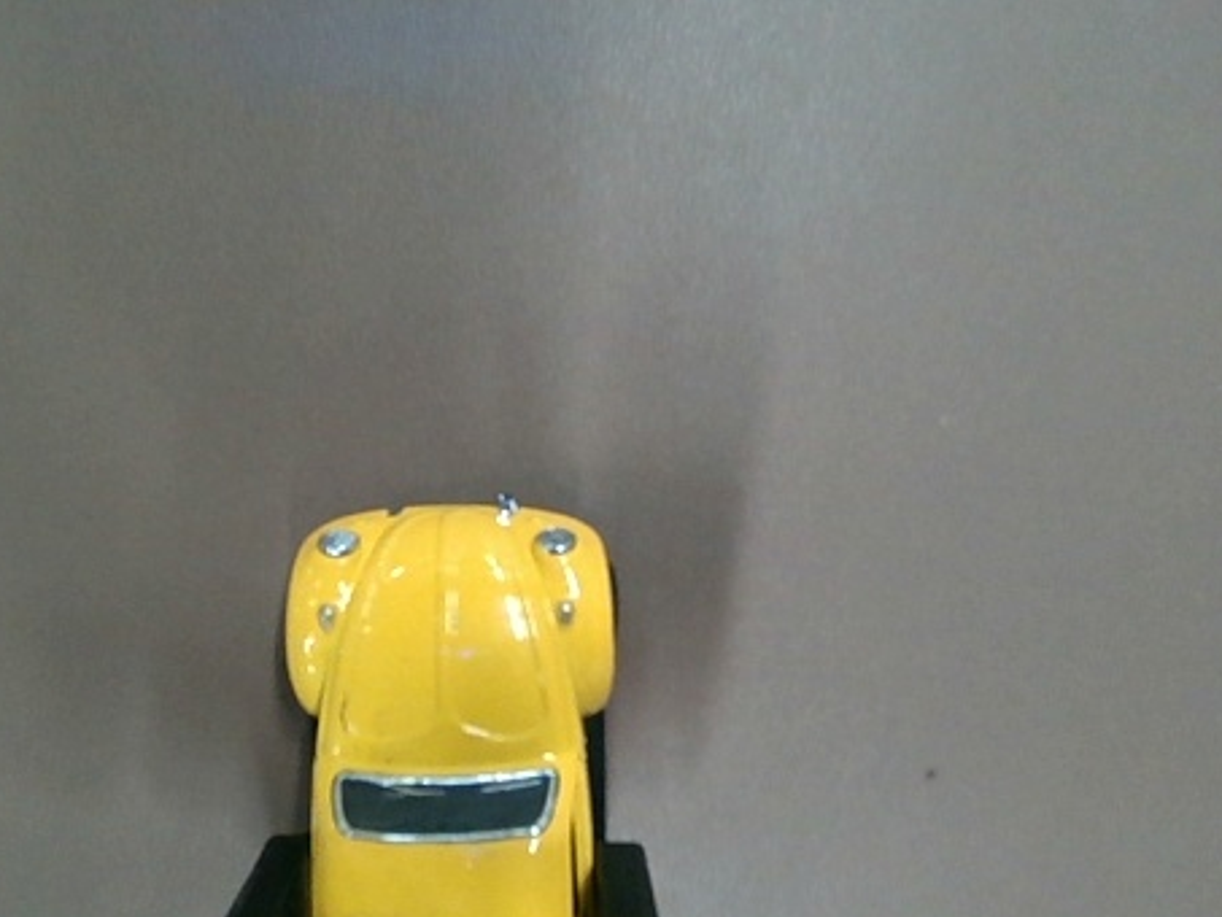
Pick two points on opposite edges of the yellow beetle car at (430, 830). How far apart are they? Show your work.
Actual size ≈ 3.7 cm
Opposite edges: (311, 830), (594, 830)
Size in pixels = 594 - 311 = 283 px
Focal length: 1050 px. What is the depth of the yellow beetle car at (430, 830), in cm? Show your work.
Depth = focal length * actual size / size in pixels = 1050 * 3.7 / 283 = 13.7 cm
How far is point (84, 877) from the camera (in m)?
0.165
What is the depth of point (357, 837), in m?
0.132
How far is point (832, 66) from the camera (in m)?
0.161
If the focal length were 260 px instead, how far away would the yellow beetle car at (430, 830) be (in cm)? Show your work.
Depth = focal length * actual size / size in pixels = 260 * 3.7 / 283 = 3.4 cm
